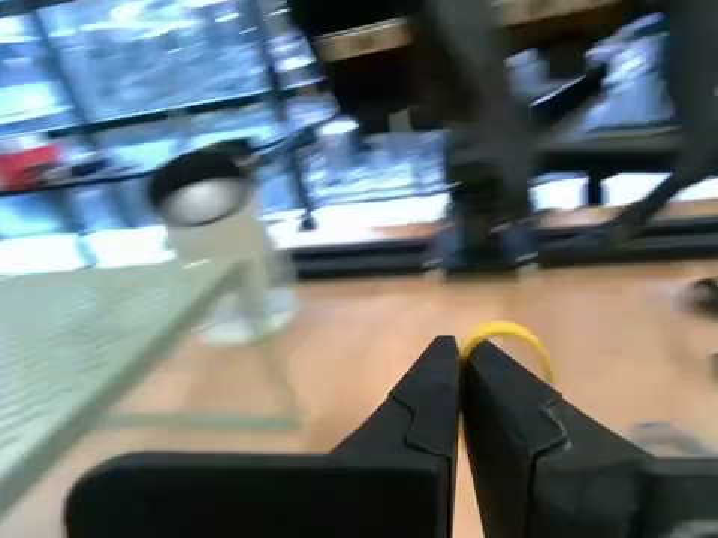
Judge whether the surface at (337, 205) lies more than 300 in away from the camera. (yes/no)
No
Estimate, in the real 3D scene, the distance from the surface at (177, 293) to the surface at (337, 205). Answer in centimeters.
Just about 244.7 cm.
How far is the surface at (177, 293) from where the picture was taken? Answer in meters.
It's roughly 0.307 m from the lens.
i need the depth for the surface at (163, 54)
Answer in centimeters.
Maybe 326.8 cm.
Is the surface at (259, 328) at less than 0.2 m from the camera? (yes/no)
No
